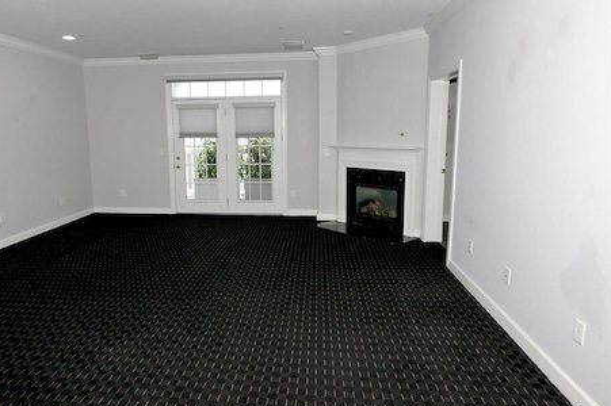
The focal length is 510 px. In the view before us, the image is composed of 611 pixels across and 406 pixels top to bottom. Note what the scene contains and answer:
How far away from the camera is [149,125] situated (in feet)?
28.8

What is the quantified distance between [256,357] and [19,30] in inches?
200

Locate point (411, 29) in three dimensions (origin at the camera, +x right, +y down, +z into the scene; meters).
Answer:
(1.30, -2.15, 6.64)

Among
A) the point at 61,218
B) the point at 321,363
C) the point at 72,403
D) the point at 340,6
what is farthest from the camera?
the point at 61,218

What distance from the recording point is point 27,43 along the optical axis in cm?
681

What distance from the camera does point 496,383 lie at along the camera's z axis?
120 inches

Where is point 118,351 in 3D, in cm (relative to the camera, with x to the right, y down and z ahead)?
(-128, 102, 339)

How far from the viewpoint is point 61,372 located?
307 cm

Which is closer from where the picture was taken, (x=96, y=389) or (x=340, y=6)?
(x=96, y=389)

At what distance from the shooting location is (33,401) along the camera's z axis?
273 centimetres

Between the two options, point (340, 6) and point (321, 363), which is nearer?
point (321, 363)

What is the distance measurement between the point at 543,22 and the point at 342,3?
7.54ft

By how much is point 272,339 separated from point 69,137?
19.9 ft

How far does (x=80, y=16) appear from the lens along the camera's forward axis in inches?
212

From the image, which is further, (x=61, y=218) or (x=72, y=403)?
(x=61, y=218)

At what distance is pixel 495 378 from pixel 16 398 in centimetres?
280

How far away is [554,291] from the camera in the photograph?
3.14 meters

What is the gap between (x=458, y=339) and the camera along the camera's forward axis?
371cm

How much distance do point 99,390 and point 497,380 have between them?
236cm

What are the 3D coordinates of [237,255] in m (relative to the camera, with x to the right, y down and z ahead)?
(-0.82, 0.63, 6.12)

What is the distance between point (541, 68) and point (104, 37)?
17.4 feet

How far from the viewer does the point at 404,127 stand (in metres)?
6.99

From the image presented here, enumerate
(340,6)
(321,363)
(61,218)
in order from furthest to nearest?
1. (61,218)
2. (340,6)
3. (321,363)
